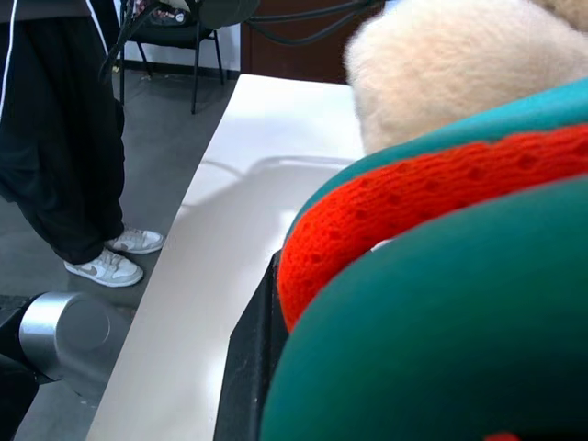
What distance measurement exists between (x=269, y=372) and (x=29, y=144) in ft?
2.92

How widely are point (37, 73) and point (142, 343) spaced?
27.00 inches

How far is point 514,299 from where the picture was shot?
4.9cm

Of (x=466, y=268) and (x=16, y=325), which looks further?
(x=16, y=325)

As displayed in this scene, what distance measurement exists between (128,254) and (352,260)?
1.15 m

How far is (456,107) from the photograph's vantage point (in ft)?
0.27

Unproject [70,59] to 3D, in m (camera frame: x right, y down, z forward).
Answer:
(-0.461, -0.339, 0.751)

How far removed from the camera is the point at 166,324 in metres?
0.30

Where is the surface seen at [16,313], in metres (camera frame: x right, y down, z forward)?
(-0.252, 0.087, 0.330)

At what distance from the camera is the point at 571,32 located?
8.3 cm

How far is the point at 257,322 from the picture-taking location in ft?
0.22

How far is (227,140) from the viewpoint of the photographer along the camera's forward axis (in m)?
0.49

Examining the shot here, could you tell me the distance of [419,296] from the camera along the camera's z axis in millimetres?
52

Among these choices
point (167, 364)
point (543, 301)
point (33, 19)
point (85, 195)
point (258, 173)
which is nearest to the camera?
point (543, 301)

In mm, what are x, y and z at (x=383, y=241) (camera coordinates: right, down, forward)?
(16, 3, 60)

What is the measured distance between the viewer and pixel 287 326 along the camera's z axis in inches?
2.64

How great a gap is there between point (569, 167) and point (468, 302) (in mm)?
22

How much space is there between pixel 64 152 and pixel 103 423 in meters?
0.75

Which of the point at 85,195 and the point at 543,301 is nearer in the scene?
the point at 543,301

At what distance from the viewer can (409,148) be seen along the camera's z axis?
0.06 m

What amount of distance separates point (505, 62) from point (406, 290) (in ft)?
0.21

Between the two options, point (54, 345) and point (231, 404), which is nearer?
point (231, 404)

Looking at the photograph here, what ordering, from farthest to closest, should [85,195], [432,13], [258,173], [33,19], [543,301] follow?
[85,195], [33,19], [258,173], [432,13], [543,301]
